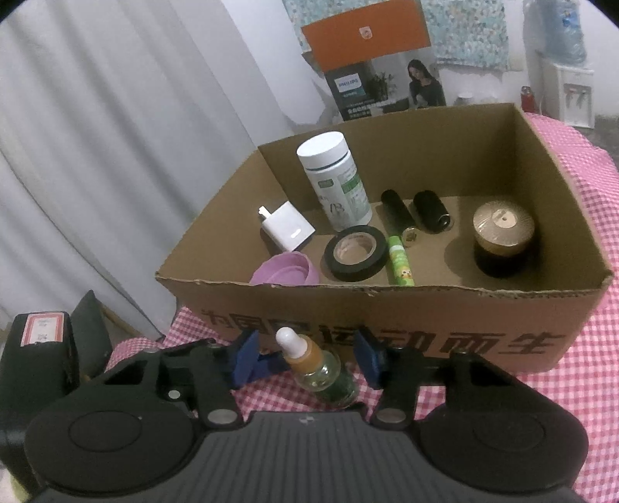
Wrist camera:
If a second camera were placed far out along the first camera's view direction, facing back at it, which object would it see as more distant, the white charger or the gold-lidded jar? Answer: the gold-lidded jar
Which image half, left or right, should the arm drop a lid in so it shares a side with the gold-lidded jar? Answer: right
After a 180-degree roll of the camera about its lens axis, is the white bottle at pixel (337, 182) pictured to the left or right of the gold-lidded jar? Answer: right
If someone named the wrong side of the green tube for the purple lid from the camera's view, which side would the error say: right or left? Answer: right
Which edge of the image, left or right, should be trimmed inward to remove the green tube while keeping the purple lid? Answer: right
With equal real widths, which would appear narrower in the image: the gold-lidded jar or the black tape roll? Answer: the black tape roll
